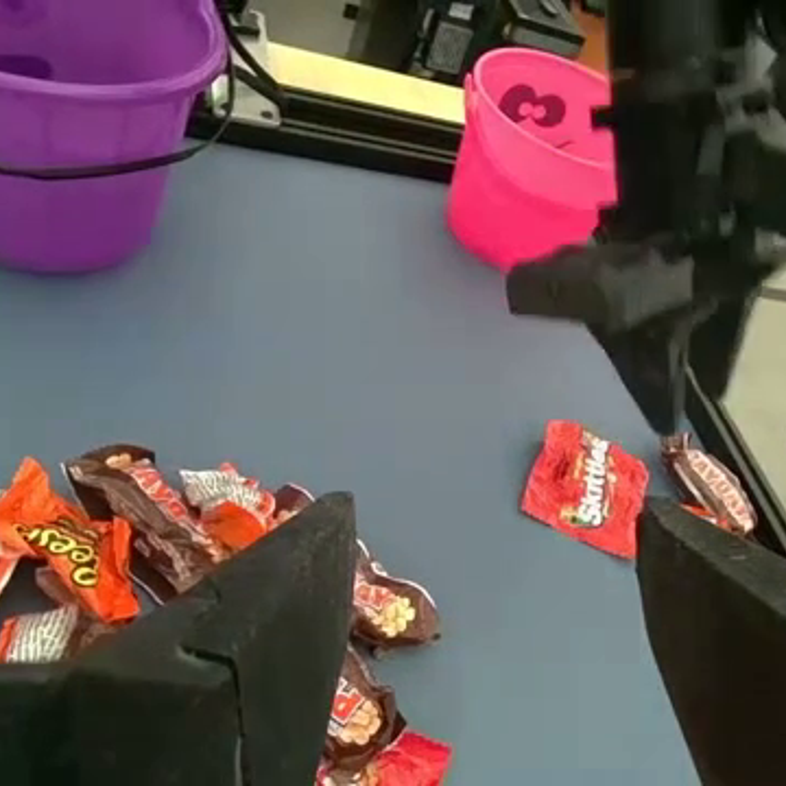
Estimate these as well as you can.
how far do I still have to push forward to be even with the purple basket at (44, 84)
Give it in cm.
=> Roughly 21.3 centimetres.
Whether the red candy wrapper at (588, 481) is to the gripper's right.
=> Yes.
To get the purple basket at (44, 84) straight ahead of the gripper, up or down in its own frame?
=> Up.
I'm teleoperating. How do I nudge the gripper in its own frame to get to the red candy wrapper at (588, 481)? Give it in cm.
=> 8.0 centimetres to the right / 13.8 centimetres down / 28.1 centimetres forward.
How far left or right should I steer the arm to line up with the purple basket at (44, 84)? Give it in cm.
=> 16.9 centimetres to the left.
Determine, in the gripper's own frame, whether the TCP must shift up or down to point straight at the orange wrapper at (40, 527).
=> Down.
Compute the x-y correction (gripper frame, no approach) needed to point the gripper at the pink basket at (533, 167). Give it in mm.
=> 54 millimetres to the right / 35 millimetres up.
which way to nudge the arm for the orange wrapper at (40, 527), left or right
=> Left.
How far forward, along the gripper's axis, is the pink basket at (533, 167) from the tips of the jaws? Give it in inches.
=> Roughly 15.5 inches.
